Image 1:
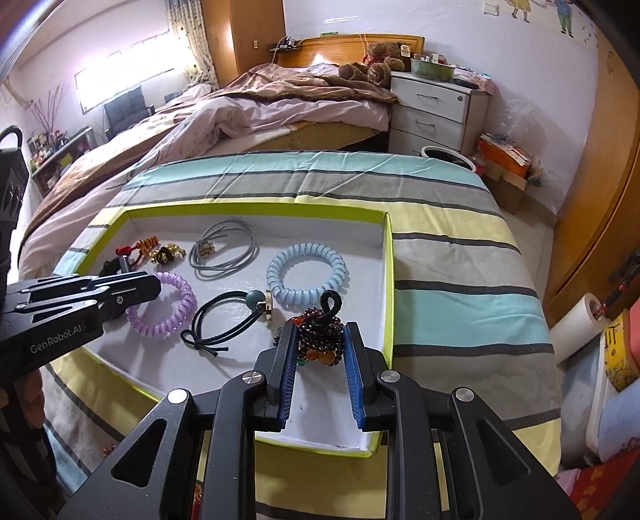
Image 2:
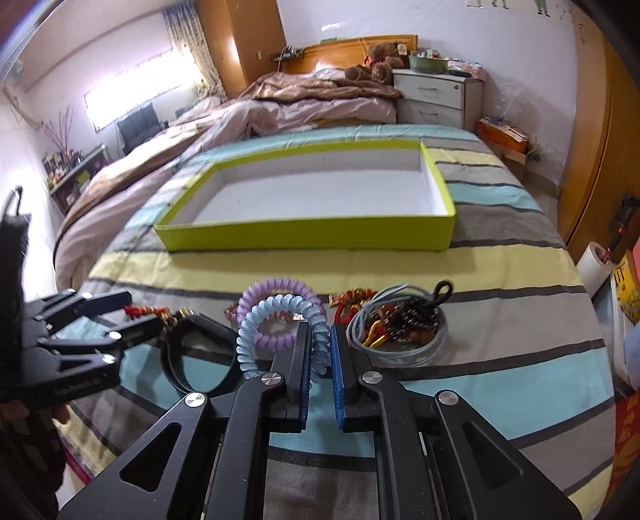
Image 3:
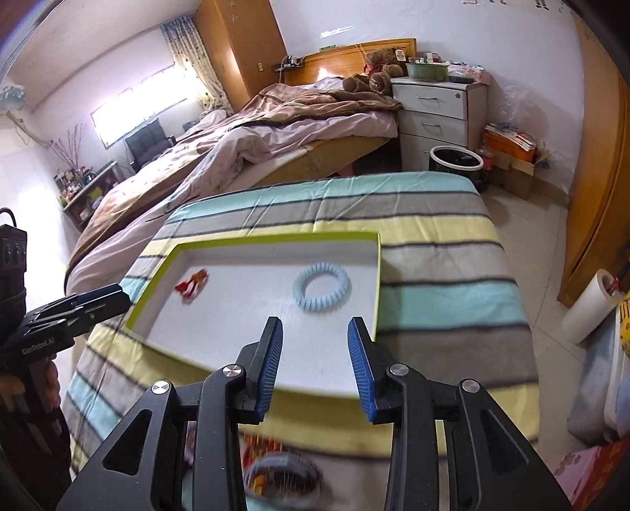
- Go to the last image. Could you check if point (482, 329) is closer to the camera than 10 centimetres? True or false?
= false
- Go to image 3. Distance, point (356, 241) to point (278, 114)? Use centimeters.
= 99.3
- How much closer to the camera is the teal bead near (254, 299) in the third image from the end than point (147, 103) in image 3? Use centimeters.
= 165.9
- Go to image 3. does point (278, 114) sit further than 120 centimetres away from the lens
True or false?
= false
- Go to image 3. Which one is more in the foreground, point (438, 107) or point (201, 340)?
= point (201, 340)
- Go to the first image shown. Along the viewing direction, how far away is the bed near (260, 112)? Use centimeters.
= 74.9
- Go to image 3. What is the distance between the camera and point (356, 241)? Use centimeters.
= 23.6
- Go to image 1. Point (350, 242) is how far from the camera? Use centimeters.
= 18.4
